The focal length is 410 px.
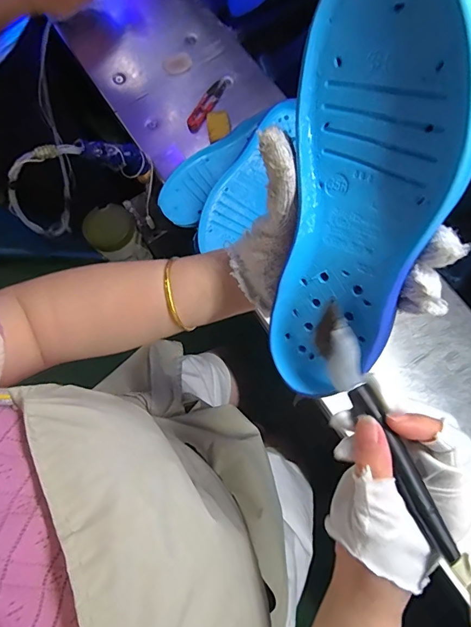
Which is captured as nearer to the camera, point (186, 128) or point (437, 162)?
point (437, 162)

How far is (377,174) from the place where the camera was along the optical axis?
22.2cm

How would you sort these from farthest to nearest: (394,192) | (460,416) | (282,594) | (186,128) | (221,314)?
(186,128) → (460,416) → (282,594) → (221,314) → (394,192)

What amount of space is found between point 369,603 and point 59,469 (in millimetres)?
193

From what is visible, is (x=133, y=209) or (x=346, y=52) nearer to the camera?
(x=346, y=52)

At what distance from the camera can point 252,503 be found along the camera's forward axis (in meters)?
0.43

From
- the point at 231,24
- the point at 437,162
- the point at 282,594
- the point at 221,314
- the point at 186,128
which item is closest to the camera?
the point at 437,162

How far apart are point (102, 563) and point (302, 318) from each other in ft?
0.59

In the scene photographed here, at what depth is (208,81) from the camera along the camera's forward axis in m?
0.65

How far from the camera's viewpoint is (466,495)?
8.79 inches

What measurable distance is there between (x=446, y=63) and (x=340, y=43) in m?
0.05

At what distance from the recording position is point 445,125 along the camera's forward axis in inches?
7.49

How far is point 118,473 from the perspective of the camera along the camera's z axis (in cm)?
24.0

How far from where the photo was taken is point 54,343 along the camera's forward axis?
34.5cm

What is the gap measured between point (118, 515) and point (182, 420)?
0.829ft

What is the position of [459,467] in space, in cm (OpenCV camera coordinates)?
(12.2, 8.4, 22.1)

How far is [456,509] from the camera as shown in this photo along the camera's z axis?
0.23 meters

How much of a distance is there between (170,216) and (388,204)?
0.39 meters

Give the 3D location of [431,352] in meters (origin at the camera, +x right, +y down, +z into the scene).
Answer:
(0.255, 0.050, 0.526)

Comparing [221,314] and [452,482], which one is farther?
[221,314]

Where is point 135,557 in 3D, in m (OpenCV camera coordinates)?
(-0.051, 0.125, 0.218)

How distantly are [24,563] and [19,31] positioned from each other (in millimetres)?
854

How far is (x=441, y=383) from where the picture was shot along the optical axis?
1.693 ft
